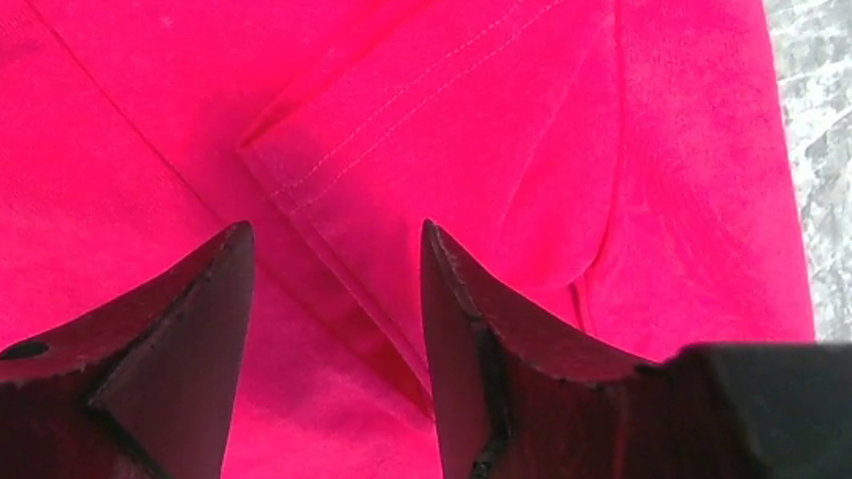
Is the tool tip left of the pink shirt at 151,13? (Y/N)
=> N
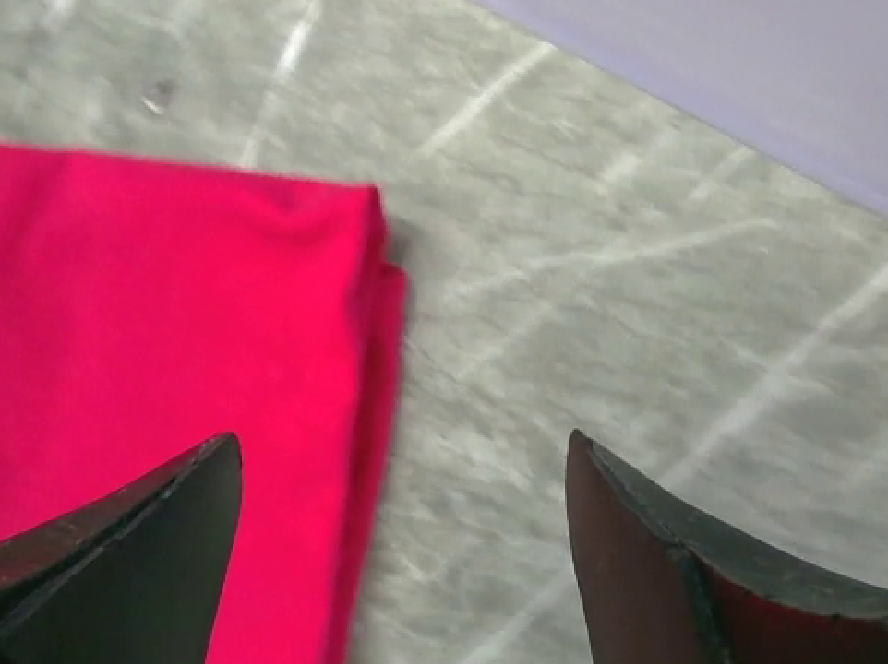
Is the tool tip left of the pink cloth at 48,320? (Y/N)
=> N
